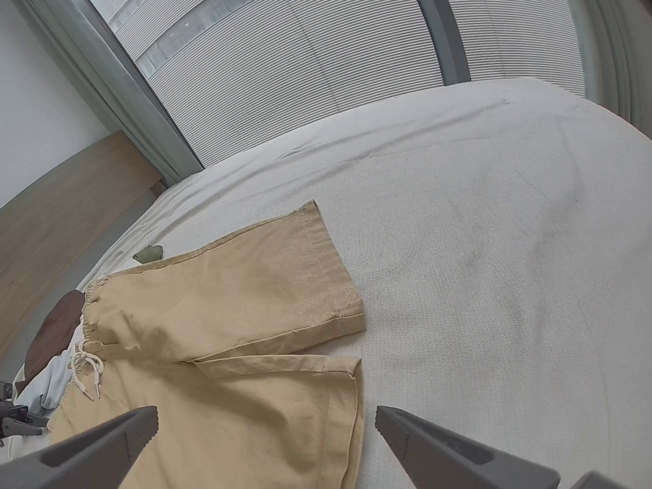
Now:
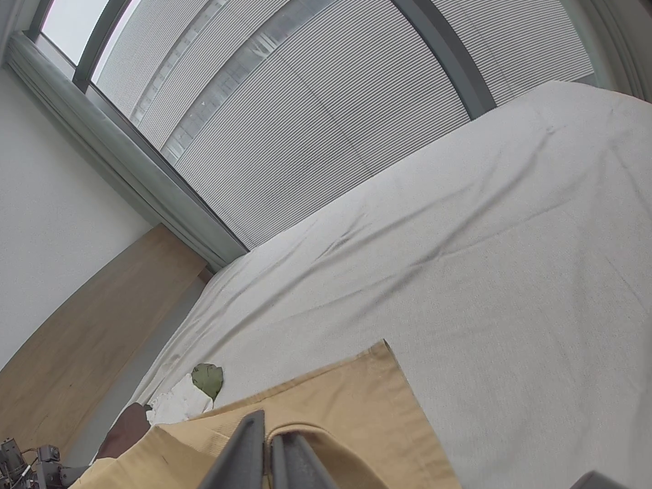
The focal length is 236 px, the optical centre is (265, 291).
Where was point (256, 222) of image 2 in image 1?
[217, 145]
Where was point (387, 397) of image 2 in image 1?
[302, 235]
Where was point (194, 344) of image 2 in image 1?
[138, 241]
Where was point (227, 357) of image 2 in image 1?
[169, 239]
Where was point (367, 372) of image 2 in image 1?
[289, 223]
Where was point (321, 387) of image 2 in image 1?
[249, 238]
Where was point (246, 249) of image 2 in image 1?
[203, 166]
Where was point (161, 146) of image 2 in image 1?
[135, 58]
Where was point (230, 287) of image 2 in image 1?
[181, 195]
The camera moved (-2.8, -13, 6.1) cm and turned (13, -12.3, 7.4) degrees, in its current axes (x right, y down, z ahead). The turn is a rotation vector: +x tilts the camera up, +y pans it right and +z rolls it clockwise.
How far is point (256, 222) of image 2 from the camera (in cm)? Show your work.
In image 1: (217, 145)
Lens distortion: too large to triangulate
Depth by eye ≈ 126.6 cm
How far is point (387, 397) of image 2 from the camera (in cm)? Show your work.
In image 1: (302, 235)
Lens distortion: too large to triangulate
Depth by eye ≈ 22.8 cm
